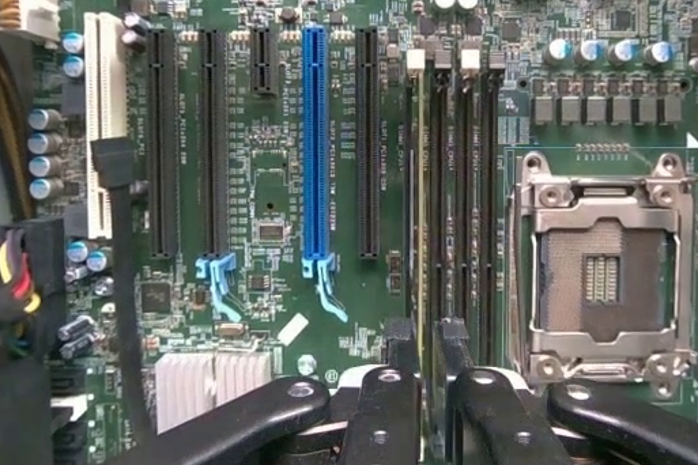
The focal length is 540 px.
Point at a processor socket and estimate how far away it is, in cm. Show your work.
Position in the image: (604, 293)
Endpoints: (516, 274), (692, 276)
Size in the image = √((692 − 516)² + (276 − 274)²) = 176 px
Physical size ≈ 7.5 cm
Distance = focal length × physical size / size in the image = 540 × 7.5 / 176 = 23.0 cm
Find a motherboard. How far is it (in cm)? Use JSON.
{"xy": [475, 132], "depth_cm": 22.1}
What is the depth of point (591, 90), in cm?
22.1
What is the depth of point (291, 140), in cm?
22.2
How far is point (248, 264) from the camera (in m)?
0.223
